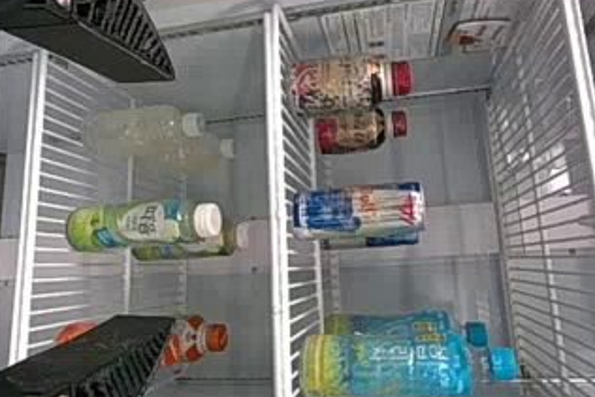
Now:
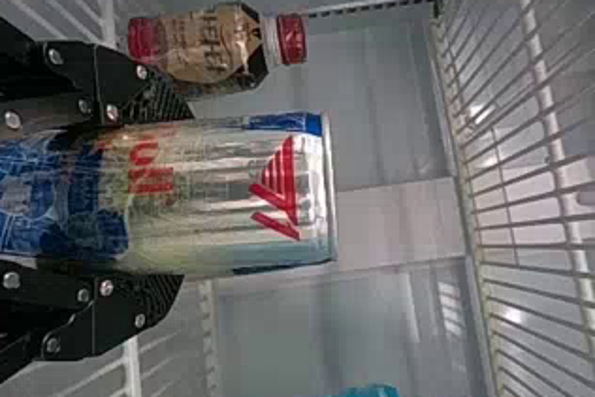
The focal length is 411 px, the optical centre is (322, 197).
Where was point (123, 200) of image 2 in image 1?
[360, 213]
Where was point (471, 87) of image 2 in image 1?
[508, 145]
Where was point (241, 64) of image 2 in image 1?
[373, 139]
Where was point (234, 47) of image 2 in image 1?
[370, 131]
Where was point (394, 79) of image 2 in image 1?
[458, 136]
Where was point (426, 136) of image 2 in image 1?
[478, 174]
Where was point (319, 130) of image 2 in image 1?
[421, 188]
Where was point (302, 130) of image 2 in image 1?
[413, 190]
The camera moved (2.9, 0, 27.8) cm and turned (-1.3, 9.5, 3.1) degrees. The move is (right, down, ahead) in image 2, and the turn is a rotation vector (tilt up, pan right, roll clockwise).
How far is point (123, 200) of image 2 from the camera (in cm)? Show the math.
Same point in image 1: (360, 213)
Lens distortion: small
Without the rotation = (360, 213) rotated by (1.3, -9.5, -3.1) degrees = (292, 203)
Parallax in x = 292 − 123 = 169 px
Pixels from centre = 292 − 322 = -30 px
Depth = (focal length × move right − pixels from centre × move ahead) / parallax = (411 × 2.9 − (-30) × 27.8) / 169 = (1191.9 − (-834)) / 169 = 2025.9 / 169 = 12.0 cm
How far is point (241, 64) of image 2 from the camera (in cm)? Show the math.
Same point in image 1: (373, 139)
Lens distortion: small
Without the rotation = (373, 139) rotated by (1.3, -9.5, -3.1) degrees = (301, 129)
Parallax in y = 129 − 64 = 65 px
Pixels from centre = 129 − 197 = -68 px
Depth = (focal length × move down − pixels from centre × move ahead) / parallax = (411 × 0 − (-68) × 27.8) / 65 = (0 − (-1890.4)) / 65 = 1890.4 / 65 = 29.1 cm
